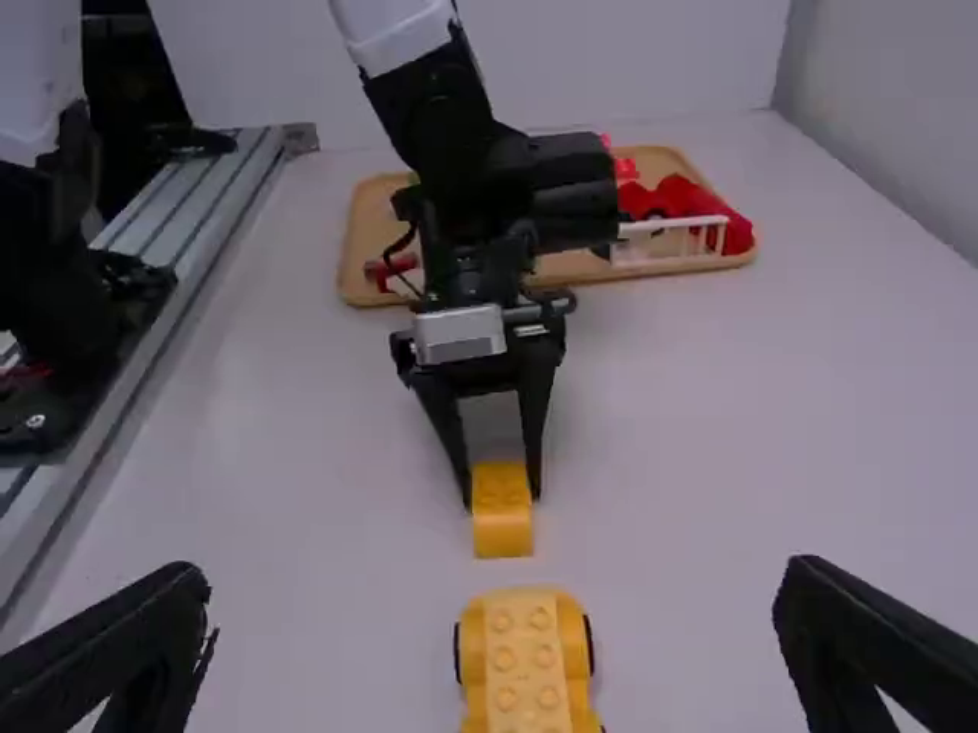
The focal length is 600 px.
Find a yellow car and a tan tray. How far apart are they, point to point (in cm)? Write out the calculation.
Yellow car: pixel (524, 648), depth ≈ 25.0 cm
Tan tray: pixel (375, 228), depth ≈ 62.0 cm
Difference across the image ≈ 29.8 cm
Depth difference = 62.0 - 25.0 = 37.0 cm
Total distance = √(difference across the image² + depth difference²) = √(29.8² + 37.0²) = 47.5 cm
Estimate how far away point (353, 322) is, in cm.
50.2
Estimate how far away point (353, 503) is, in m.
0.360
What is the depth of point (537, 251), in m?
0.374
